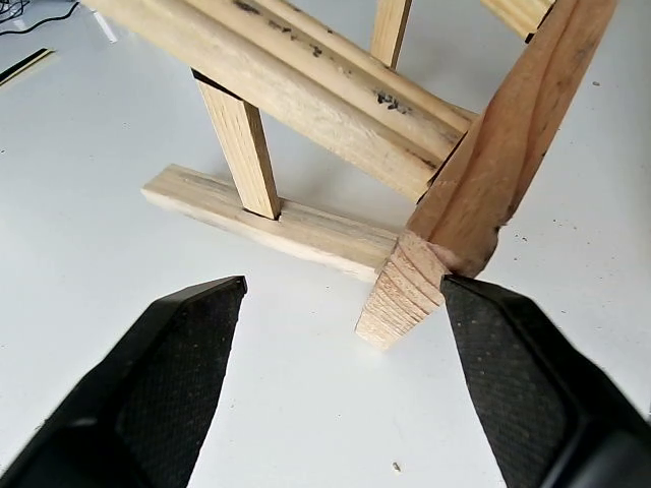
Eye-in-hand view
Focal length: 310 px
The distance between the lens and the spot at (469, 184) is 9.3 cm.
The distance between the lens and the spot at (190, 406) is 6.9 cm.
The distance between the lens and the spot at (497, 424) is 7.0 cm.
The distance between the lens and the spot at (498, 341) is 6.8 cm.
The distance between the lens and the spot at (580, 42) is 10.4 cm.
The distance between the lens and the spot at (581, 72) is 10.2 cm.
